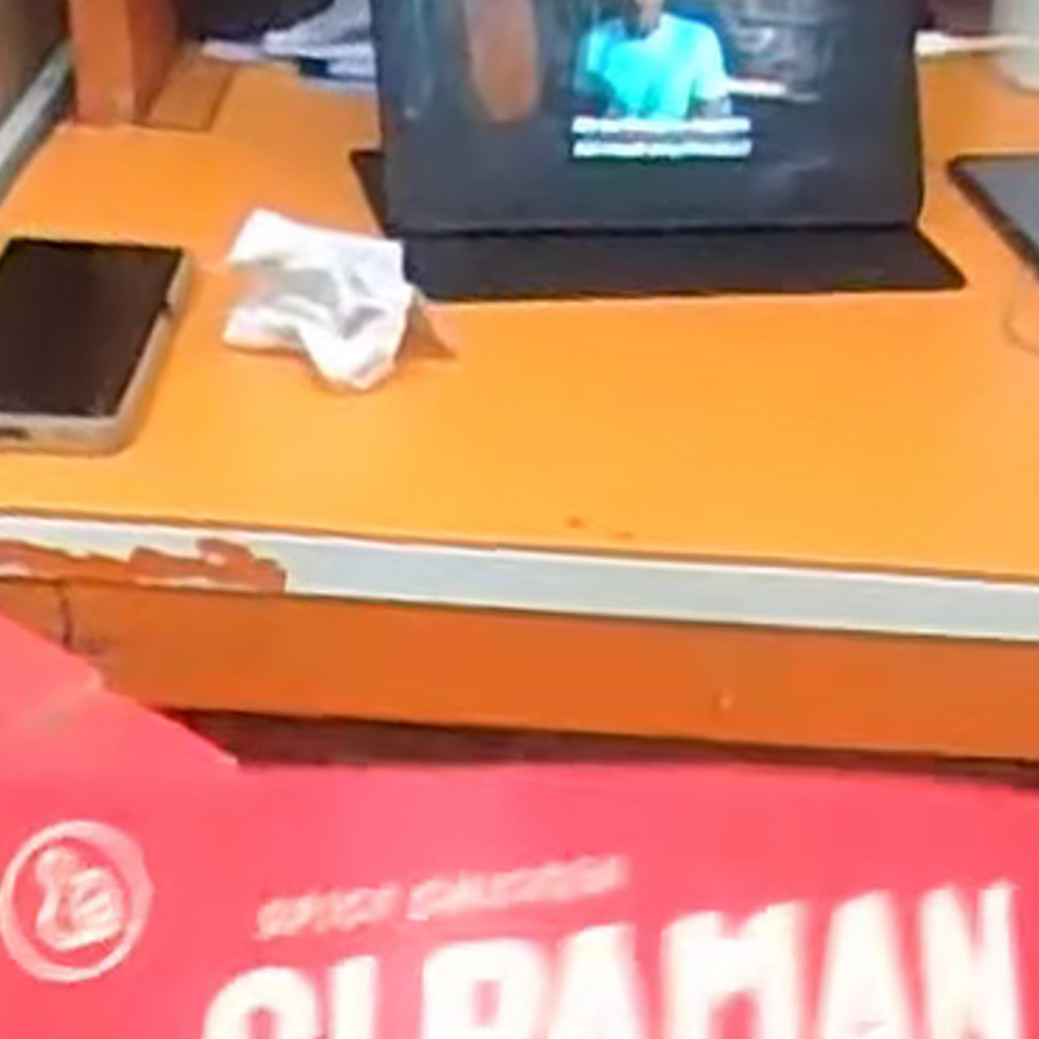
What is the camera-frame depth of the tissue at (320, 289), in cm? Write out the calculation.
Edge pixels: (228, 259), (418, 303)
Physical size across the line of sight: about 7.6 cm
Size in the image = sqrt((418 - 228)^2 + (303 - 259)^2) = 195 px
Focal length: about 2040 px
Depth = focal length * physical size / size in the image = 2040 * 7.6 / 195 = 79.5 cm
